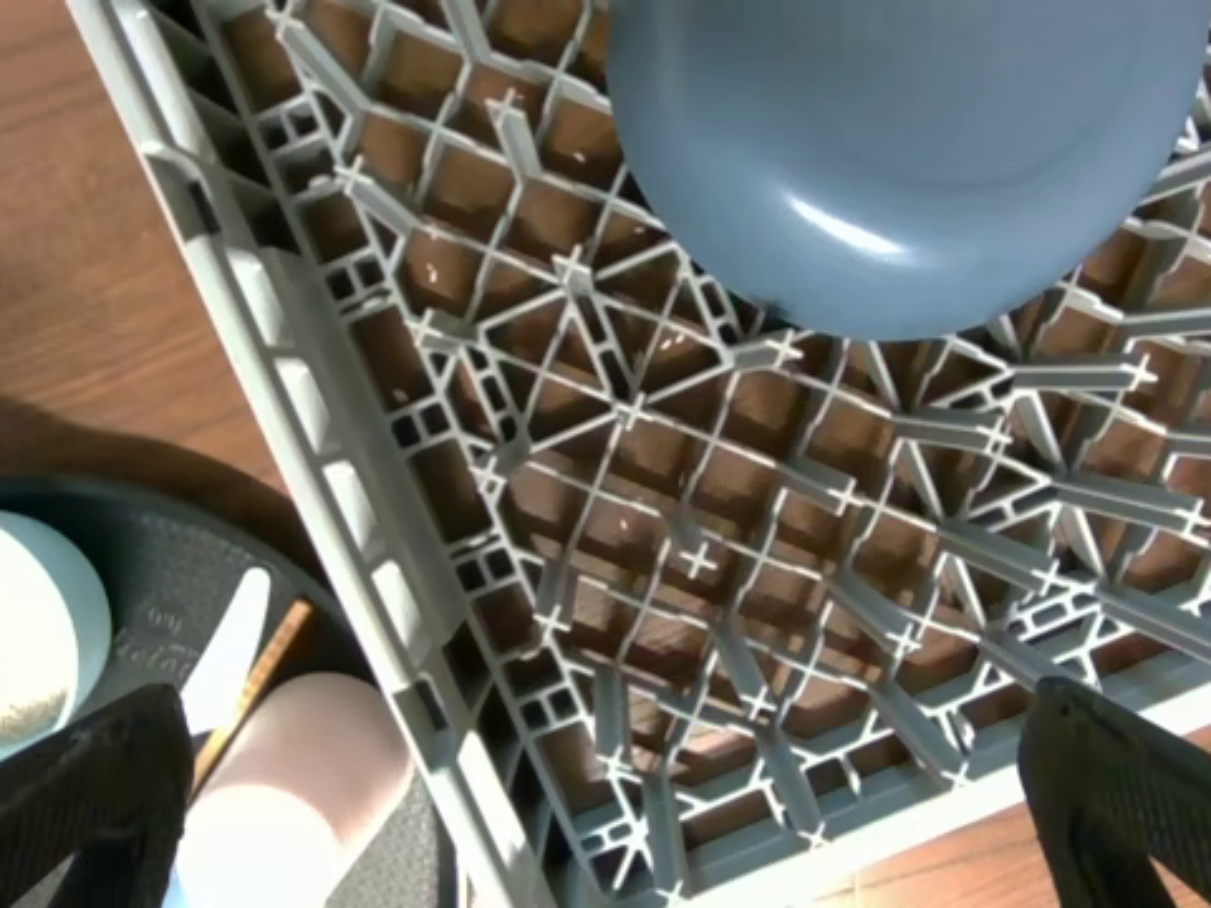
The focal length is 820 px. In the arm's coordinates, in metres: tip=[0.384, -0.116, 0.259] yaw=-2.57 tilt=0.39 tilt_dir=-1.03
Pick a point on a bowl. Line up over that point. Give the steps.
Bowl: pixel (896, 152)
Where the gripper would land: (599, 503)
Gap right in the picture ≈ 0.088 m
Gap up in the picture ≈ 0.118 m
Picture right, in the arm's axes = (cos(yaw), sin(yaw)) = (cos(-2.57), sin(-2.57)) = (-0.841, -0.541)
Picture up, in the arm's axes = (-sin(yaw), cos(yaw)) = (0.541, -0.841)
Move = gap right × picture right + gap up × picture up = 0.088 × (-0.841, -0.541) + 0.118 × (0.541, -0.841) = (-0.010, -0.147) m
Target = tip + move = (0.384, -0.116) + (-0.010, -0.147) = (0.374, -0.263) m
Distance to move = √((-0.010)² + (-0.147)²) = 0.147 m
Lined up before moving (within 0.02 m)? 0.147 ≥ 0.02, so no
